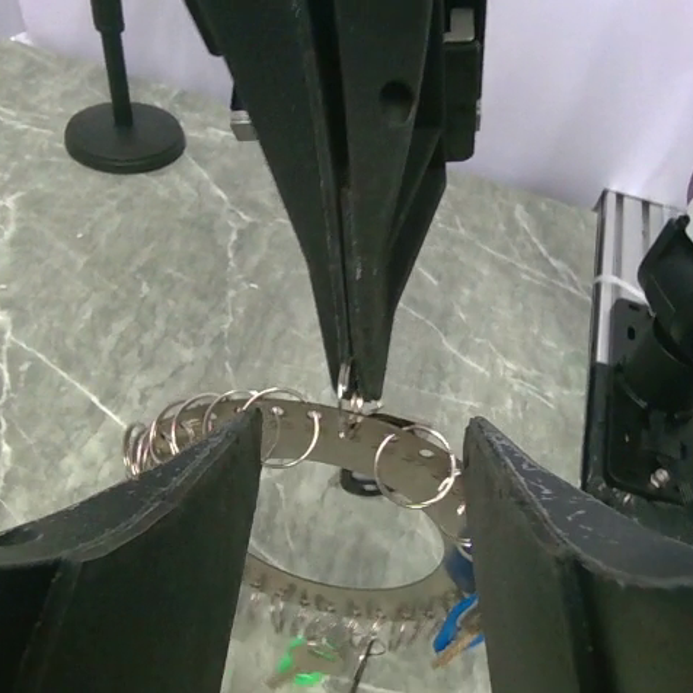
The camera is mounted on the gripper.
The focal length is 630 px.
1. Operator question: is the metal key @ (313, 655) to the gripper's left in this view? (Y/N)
Y
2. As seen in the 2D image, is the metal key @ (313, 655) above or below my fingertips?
below
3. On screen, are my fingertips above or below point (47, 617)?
above
